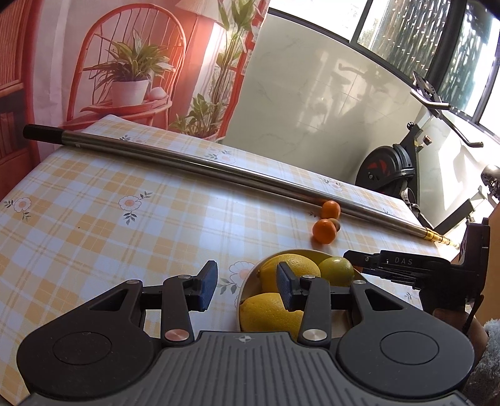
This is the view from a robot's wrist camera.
Prompt: Suppose a hand passes sideways just in front of the lens, blocking the exercise bike at (389, 169) earlier than the long metal pole at (169, 158). From which side, left or right, did it enter?
Options: right | left
Response: right

Prompt: If this image were projected onto a thin translucent screen, which side of the small orange at (323, 229) would the long metal pole at (169, 158) seem to be on, right or left, to someone standing behind the screen?
Options: right | left
Response: right

Prompt: Stretching a string straight from the camera to each, which of the long metal pole at (169, 158) or the exercise bike at (389, 169) needs more string?
Options: the exercise bike | the long metal pole
Response: the exercise bike

